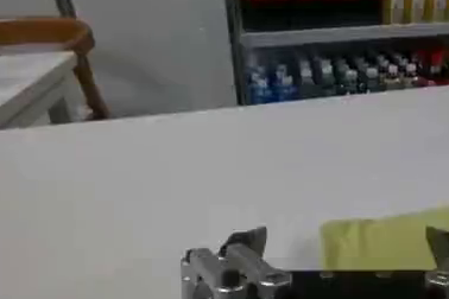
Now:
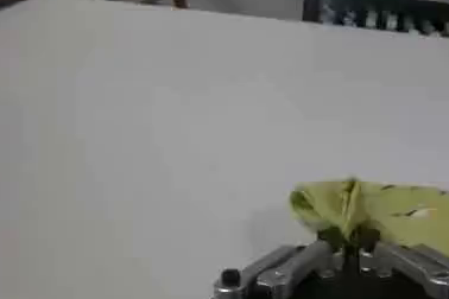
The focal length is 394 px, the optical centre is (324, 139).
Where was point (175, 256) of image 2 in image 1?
out of view
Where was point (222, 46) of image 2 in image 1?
[178, 166]
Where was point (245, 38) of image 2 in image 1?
[202, 145]
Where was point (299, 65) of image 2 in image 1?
[285, 170]
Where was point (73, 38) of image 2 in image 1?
out of view
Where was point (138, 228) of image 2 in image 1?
out of view
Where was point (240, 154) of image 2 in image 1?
out of view
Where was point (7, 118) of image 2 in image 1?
out of view
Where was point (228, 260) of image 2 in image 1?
out of view
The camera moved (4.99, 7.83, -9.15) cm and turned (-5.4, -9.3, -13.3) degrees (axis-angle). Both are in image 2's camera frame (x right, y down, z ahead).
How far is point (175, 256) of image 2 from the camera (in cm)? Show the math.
Same point in image 1: out of view, so can't triangulate
Depth by eye ~ 21.7 cm
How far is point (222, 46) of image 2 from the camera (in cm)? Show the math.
Same point in image 1: (178, 166)
Lens distortion: small
With the camera's turn undone = (178, 166) rotated by (5.4, 9.3, 13.3) degrees = (249, 103)
Disparity in y = 103 - 46 = 57 px
Pixels from centre = 103 - 139 = -36 px
Depth = (focal length * move down - pixels from centre * move ahead) / disparity = (394 * 7.83 - (-36) * (-9.15)) / 57 = (3085.02 - 329.4) / 57 = 2755.62 / 57 = 48.3 cm
